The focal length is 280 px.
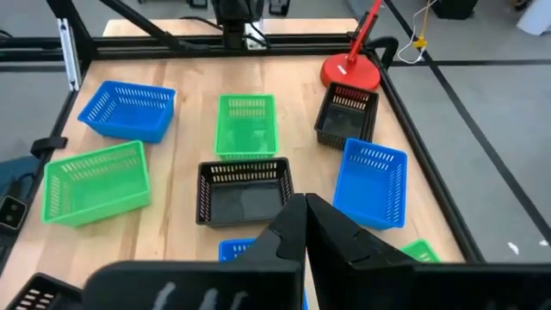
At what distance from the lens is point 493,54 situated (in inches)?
86.39

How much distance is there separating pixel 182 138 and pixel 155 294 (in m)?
0.556

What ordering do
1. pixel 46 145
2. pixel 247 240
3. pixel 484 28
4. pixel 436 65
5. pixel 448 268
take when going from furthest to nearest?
pixel 484 28
pixel 436 65
pixel 46 145
pixel 247 240
pixel 448 268

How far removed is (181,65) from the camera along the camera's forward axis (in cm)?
68.9

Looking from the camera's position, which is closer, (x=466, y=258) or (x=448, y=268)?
(x=448, y=268)

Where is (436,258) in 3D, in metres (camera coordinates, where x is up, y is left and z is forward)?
(-0.150, -0.234, 0.404)

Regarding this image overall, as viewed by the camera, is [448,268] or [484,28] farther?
[484,28]

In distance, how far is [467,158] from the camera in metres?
1.589

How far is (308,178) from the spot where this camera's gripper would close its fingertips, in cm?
42.0

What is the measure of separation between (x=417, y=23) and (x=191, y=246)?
8.890ft

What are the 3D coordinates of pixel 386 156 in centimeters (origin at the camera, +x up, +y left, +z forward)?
(-0.1, -20.3, 51.4)

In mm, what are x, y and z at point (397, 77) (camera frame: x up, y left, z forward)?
(561, -854, 1970)

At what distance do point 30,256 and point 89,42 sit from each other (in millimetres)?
484

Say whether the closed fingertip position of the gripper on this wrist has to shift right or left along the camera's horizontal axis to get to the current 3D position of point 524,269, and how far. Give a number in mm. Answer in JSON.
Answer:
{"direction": "right", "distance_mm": 20}

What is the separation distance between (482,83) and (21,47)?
249.1cm

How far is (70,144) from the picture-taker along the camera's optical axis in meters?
0.537

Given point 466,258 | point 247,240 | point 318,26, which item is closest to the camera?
point 247,240

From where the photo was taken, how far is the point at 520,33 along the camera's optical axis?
2.407 m

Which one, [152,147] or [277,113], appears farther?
[277,113]

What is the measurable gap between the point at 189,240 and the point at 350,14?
100.51 inches

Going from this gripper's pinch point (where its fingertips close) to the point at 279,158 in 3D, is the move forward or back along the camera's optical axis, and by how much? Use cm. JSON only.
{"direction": "forward", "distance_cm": 37.4}

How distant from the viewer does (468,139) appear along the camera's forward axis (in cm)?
167.4

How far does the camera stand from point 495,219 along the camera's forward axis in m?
1.385

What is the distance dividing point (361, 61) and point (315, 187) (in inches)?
14.61

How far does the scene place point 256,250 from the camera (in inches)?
2.43

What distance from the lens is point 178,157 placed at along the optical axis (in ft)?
1.754

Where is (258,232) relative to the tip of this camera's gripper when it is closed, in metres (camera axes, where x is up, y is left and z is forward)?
(-0.108, 0.041, 0.353)
